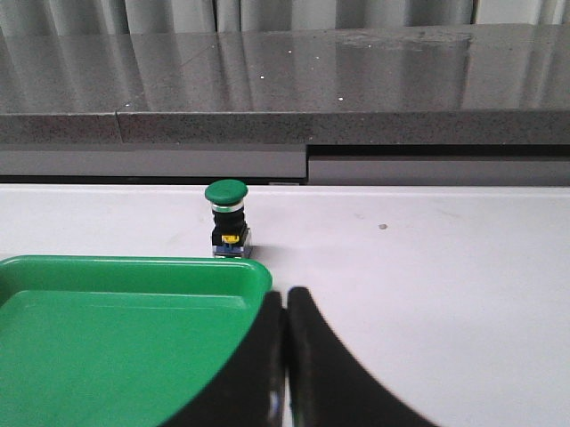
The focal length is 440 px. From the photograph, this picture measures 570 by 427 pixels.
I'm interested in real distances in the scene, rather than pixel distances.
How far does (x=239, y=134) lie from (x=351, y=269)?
214 mm

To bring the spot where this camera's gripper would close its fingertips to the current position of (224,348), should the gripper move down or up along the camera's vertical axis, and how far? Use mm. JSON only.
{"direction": "down", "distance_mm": 76}

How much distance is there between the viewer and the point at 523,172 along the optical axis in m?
0.53

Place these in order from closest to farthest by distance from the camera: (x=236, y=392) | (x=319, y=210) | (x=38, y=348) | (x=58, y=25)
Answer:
(x=236, y=392)
(x=38, y=348)
(x=319, y=210)
(x=58, y=25)

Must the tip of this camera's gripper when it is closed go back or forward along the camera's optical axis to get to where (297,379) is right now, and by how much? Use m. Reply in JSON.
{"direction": "back", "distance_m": 0.035}

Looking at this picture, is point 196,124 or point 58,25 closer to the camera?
point 196,124

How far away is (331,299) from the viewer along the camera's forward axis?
0.37m

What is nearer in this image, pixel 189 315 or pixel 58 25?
pixel 189 315

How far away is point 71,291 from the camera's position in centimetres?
39.0

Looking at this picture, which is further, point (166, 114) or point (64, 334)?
point (166, 114)

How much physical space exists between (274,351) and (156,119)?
47.7cm

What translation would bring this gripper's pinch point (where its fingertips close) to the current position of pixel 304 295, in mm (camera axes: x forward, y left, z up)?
(-9, -2, 9)

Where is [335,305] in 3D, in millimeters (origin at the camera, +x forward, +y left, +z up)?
(365, -44, -85)

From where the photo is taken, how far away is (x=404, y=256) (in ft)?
1.37

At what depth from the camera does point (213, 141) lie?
1.726 feet

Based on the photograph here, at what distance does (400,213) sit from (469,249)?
0.09 m

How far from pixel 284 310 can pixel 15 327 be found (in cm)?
34.1

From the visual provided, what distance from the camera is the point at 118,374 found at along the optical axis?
12.24 inches

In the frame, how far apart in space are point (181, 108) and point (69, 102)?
15.3 centimetres

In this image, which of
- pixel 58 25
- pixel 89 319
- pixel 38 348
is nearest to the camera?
pixel 38 348

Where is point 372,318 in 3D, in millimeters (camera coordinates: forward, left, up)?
(350, -72, -92)

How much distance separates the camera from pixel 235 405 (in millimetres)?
66

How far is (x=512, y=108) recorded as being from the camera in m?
0.48

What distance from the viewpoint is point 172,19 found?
1.00 meters

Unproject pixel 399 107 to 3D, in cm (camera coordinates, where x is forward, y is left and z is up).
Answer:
(50.1, -13.4, 10.9)

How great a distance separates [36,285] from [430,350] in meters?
0.34

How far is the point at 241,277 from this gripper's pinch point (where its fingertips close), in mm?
262
